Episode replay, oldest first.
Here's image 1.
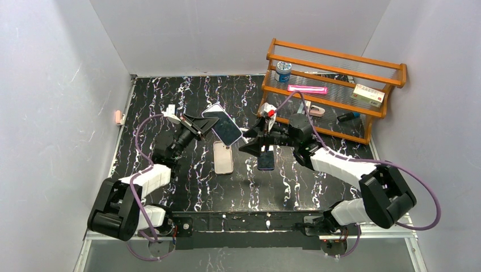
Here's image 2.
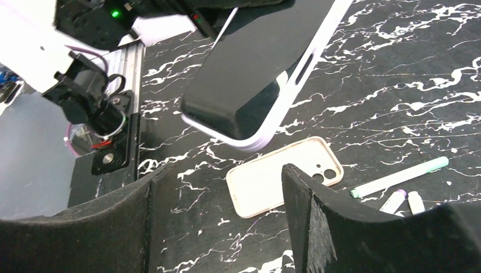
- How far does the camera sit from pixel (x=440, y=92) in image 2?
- That's 14.2 inches.
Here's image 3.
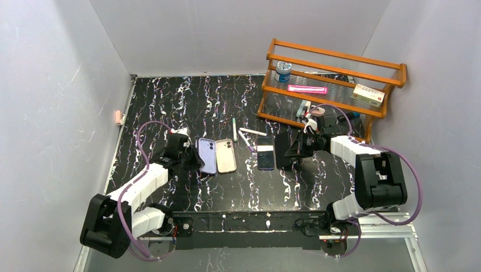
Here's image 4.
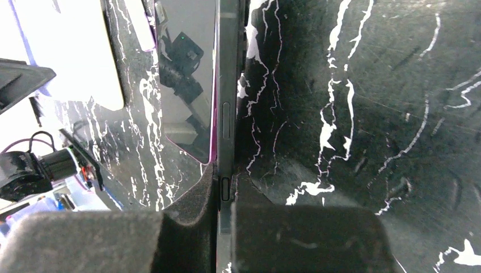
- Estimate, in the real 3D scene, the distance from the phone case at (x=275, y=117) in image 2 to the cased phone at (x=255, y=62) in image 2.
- ~1.5 inches
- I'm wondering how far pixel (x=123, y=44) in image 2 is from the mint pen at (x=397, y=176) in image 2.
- About 27.3 inches apart.
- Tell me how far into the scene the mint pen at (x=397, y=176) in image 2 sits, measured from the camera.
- Roughly 11.9 inches from the viewpoint.
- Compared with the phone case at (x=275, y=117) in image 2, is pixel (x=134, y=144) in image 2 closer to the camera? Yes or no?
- No.
